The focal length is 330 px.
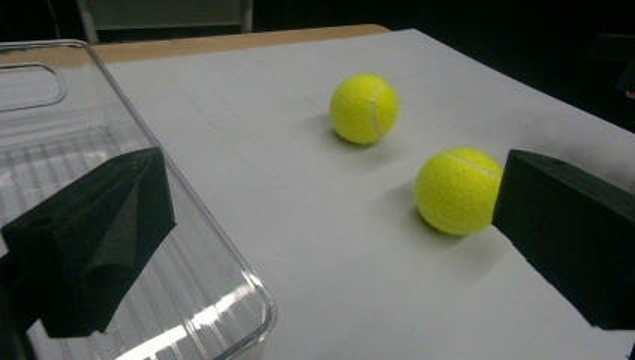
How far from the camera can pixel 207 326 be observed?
0.580 ft

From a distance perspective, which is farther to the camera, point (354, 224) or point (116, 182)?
point (354, 224)

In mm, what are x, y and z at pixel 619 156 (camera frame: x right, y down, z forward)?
(397, -31, 425)

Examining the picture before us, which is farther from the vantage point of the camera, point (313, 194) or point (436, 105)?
point (436, 105)

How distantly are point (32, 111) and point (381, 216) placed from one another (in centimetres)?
28.5

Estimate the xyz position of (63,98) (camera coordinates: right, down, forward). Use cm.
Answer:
(-19.8, -6.4, 25.1)

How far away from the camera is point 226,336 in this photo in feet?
0.572

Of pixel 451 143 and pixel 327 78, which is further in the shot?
pixel 327 78

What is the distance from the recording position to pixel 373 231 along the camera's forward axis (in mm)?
251

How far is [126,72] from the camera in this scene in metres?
0.360

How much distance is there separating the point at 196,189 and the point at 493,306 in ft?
0.749

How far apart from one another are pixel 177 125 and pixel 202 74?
0.111m

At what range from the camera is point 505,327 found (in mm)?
209

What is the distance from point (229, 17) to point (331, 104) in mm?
1723

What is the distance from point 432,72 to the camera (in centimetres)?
52.9

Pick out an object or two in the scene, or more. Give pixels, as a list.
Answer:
- clear tray [186, 300]

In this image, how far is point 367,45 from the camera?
568mm

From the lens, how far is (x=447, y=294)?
220 millimetres
